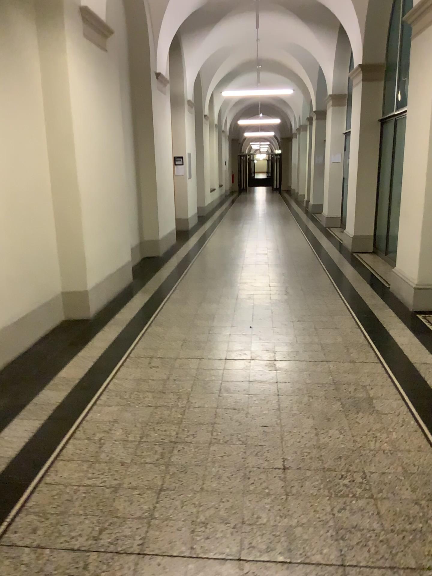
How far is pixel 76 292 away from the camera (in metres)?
4.88

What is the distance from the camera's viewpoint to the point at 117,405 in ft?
10.2

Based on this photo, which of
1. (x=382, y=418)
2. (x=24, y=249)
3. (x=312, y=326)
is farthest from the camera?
(x=312, y=326)

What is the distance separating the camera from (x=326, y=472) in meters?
2.41

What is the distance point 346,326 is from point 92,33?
3.85 metres

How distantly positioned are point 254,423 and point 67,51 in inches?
148

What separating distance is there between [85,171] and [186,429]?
303cm

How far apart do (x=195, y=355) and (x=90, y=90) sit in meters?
2.92

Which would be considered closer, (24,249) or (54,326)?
(24,249)

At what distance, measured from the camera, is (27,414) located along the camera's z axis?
3.01 metres

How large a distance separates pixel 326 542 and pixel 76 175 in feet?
12.7

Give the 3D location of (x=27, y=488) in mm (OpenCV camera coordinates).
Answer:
(-908, 998, 2316)

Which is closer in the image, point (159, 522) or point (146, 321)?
point (159, 522)

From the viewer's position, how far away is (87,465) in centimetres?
249

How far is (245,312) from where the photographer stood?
4.96 m

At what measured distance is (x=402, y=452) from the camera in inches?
102

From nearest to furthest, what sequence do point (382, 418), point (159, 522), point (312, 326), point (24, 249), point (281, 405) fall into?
point (159, 522), point (382, 418), point (281, 405), point (24, 249), point (312, 326)

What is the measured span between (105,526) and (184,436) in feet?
2.48

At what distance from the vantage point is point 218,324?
464 cm

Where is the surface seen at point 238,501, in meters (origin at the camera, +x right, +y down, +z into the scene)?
(0.11, 1.02, 2.21)

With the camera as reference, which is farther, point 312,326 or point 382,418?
point 312,326

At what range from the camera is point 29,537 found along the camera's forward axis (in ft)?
6.63

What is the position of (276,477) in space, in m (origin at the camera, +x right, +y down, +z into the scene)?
(0.31, 0.97, 2.38)
